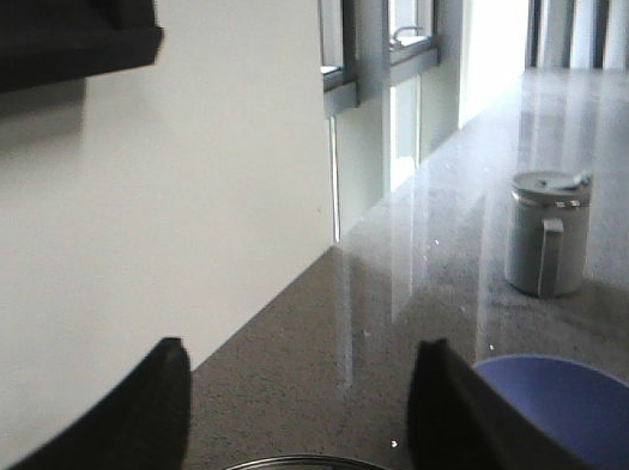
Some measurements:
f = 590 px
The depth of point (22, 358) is 16 in.
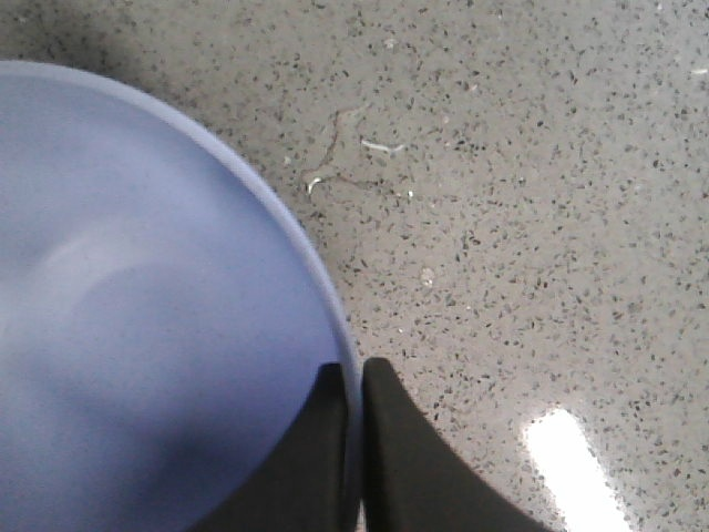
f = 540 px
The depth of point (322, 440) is 3 in.
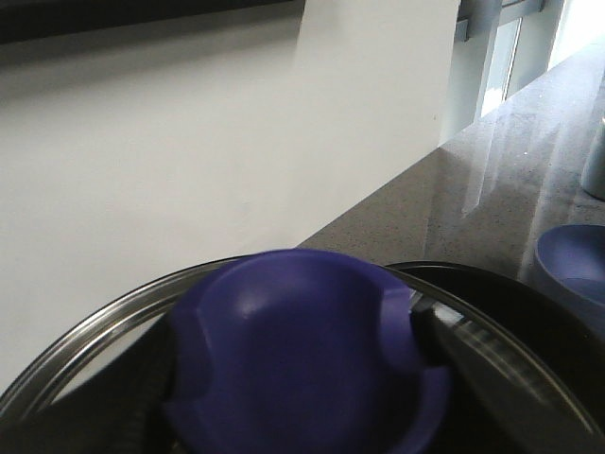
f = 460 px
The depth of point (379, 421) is 3 in.
